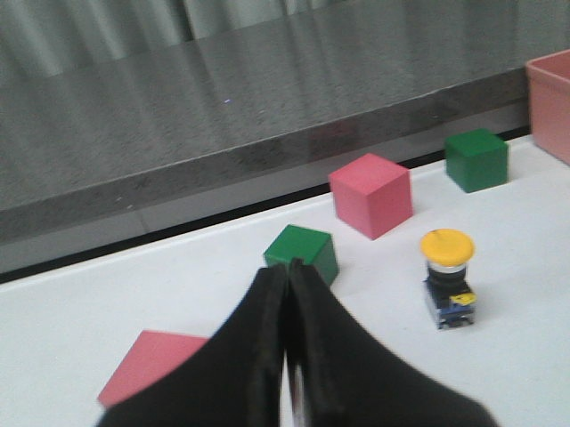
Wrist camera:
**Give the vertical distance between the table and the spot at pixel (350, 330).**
235 mm

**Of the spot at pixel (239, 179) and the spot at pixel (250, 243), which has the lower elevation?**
the spot at pixel (250, 243)

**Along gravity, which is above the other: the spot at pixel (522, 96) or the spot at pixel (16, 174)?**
the spot at pixel (16, 174)

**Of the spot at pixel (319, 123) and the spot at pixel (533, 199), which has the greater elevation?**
the spot at pixel (319, 123)

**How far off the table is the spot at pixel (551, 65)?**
93 mm

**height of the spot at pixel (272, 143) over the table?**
88 mm

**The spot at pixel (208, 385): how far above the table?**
248 mm

